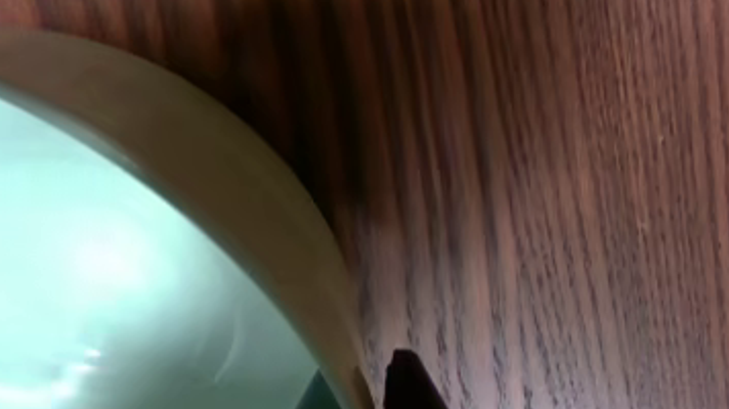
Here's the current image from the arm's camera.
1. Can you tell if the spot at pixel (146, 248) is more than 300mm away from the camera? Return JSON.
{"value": false}
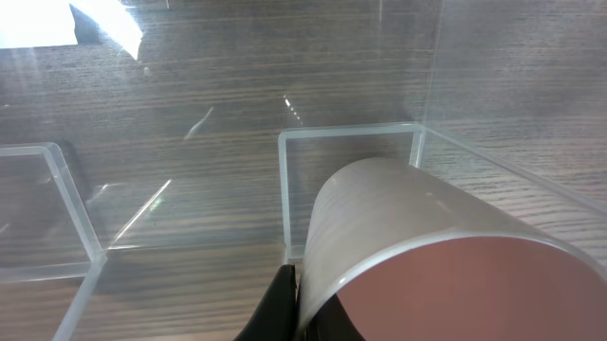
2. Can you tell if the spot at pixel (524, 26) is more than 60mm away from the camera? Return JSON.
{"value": true}
